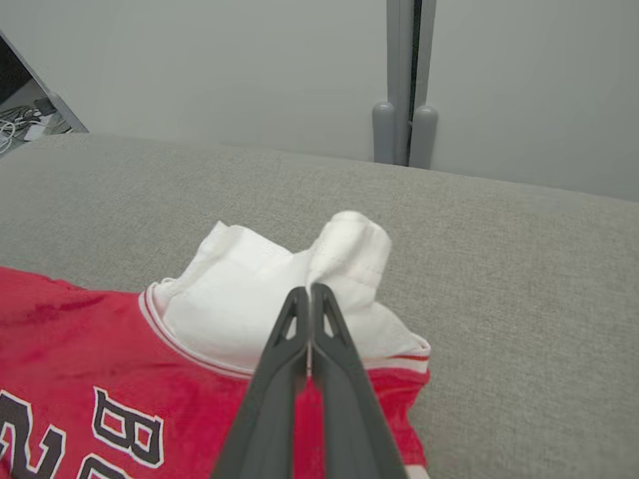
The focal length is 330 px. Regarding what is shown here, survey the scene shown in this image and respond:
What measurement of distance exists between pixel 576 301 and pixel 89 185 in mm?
497

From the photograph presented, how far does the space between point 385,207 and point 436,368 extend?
14.5 cm

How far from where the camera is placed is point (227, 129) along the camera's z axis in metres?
0.722

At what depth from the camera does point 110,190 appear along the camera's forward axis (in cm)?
38.2

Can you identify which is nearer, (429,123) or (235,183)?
(235,183)

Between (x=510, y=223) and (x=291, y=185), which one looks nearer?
(x=510, y=223)

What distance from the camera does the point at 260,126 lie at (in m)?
0.701

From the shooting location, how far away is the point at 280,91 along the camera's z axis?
605mm

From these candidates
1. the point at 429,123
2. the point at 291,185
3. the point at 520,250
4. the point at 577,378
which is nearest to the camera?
the point at 577,378

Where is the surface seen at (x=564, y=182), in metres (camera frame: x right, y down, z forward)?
(0.410, -0.095, 0.568)

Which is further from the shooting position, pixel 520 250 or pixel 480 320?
pixel 520 250

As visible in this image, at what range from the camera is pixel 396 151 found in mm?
656

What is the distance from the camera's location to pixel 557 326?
19.5 centimetres

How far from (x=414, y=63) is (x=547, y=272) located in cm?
41.7

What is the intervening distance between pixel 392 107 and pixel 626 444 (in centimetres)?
54.3

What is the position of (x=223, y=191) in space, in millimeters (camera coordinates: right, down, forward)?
(-101, -50, 343)

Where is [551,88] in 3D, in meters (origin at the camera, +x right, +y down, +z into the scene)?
(0.322, -0.210, 0.479)

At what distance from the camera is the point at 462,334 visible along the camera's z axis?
0.653 feet

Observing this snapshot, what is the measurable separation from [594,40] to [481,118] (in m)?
0.162

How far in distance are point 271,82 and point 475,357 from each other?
55.3cm

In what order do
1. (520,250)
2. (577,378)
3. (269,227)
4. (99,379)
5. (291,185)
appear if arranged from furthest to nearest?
1. (291,185)
2. (269,227)
3. (520,250)
4. (99,379)
5. (577,378)

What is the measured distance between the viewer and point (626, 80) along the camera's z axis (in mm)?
433

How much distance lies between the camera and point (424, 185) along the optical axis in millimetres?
309
